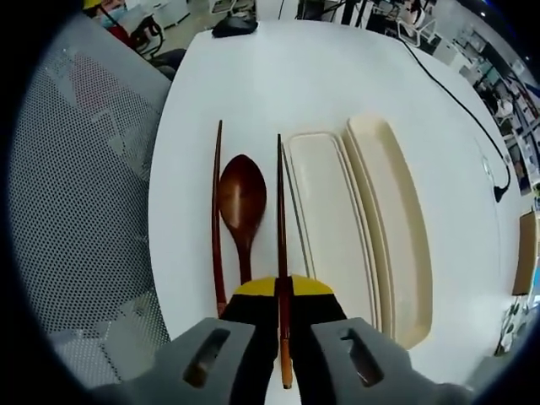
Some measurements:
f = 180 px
Input: How far back from the lens is the point at x=240, y=169? In millimetres, please. Leave out the unit.
Output: 140
Input: How far back from the lens is the point at x=256, y=135? In millimetres, please. Leave out the unit.
Output: 170
Input: How far back from the lens is the point at x=296, y=256? In millimetres, please. Leave out the unit.
Output: 138
Input: How far back from the lens is the point at x=224, y=234? In millimetres, please. Leave out the unit.
Output: 141
Input: How far back from the lens is the point at x=304, y=146? In millimetres, please. Leave out the unit.
Output: 166
Input: How far back from the lens is the point at x=174, y=289? In millimetres, please. Leave out the unit.
Output: 126
Input: Estimate how far from the lens the point at x=187, y=320 is. In millimetres, please. Leave out the unit.
Output: 118
